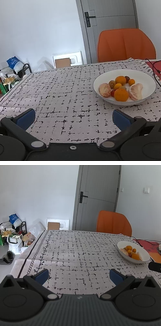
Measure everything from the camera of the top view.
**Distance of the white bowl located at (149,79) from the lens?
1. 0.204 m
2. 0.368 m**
2

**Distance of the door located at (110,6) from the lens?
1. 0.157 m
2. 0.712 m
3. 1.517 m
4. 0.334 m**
3

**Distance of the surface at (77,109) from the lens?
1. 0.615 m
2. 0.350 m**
2

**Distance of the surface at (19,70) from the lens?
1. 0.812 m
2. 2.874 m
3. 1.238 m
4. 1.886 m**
4

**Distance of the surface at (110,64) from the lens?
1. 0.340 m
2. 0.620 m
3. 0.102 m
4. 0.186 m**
2

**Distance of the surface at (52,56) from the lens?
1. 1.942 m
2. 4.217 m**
1

